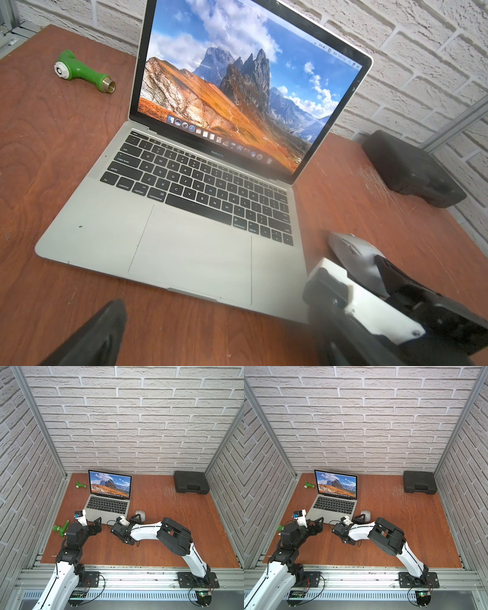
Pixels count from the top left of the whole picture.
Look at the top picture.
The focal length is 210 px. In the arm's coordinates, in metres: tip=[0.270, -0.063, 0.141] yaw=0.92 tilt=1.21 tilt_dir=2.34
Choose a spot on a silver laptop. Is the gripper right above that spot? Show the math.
Silver laptop: at (184, 247)
Spot straight below the gripper: (167, 342)
Gap right in the picture ≈ 0.006 m
Gap up in the picture ≈ 0.086 m
Picture right, in the arm's axes = (cos(yaw), sin(yaw)) = (cos(0.92), sin(0.92)) = (0.606, 0.796)
Picture up, in the arm's axes = (-sin(yaw), cos(yaw)) = (-0.796, 0.606)
Move = gap right × picture right + gap up × picture up = 0.006 × (0.606, 0.796) + 0.086 × (-0.796, 0.606) = (-0.065, 0.057) m
Goal = tip + move = (0.270, -0.063) + (-0.065, 0.057) = (0.205, -0.006) m
Length of the move = √((-0.065)² + 0.057²) = 0.086 m
Lined up (within 0.02 m)? 0.086 ≥ 0.02, so no
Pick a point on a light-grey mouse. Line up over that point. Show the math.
Light-grey mouse: at (351, 250)
Spot straight below the gripper: (167, 342)
Gap right in the picture ≈ 0.245 m
Gap up in the picture ≈ 0.107 m
Picture right, in the arm's axes = (cos(yaw), sin(yaw)) = (cos(0.92), sin(0.92)) = (0.606, 0.796)
Picture up, in the arm's axes = (-sin(yaw), cos(yaw)) = (-0.796, 0.606)
Move = gap right × picture right + gap up × picture up = 0.245 × (0.606, 0.796) + 0.107 × (-0.796, 0.606) = (0.063, 0.260) m
Goal = tip + move = (0.270, -0.063) + (0.063, 0.260) = (0.333, 0.197) m
Length of the move = √(0.063² + 0.260²) = 0.268 m
Lined up already (within 0.02 m)? 0.268 ≥ 0.02, so no
